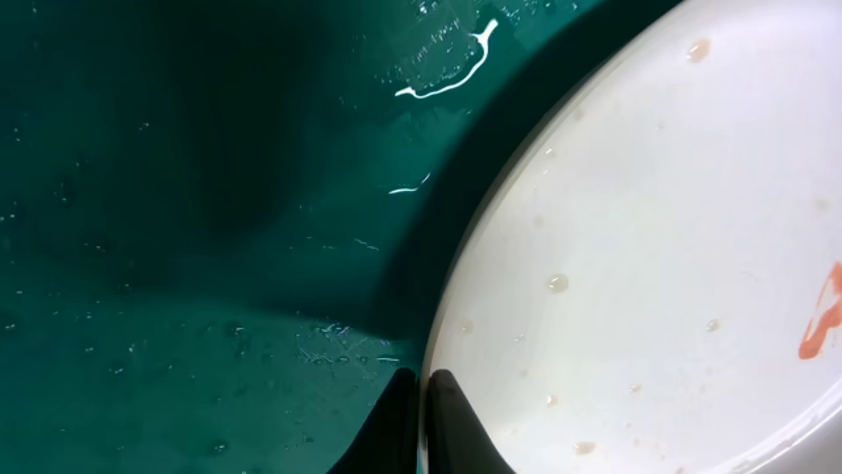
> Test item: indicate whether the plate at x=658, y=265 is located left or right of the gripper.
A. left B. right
B. right
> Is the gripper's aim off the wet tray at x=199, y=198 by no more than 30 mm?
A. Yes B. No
B. No
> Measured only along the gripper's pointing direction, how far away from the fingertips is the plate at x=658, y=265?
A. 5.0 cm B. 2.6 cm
B. 2.6 cm
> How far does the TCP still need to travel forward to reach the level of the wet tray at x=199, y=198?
0.9 cm
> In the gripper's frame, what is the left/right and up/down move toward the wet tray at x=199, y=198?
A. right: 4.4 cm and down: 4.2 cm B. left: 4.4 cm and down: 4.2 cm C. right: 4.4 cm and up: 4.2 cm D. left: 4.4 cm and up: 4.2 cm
D. left: 4.4 cm and up: 4.2 cm
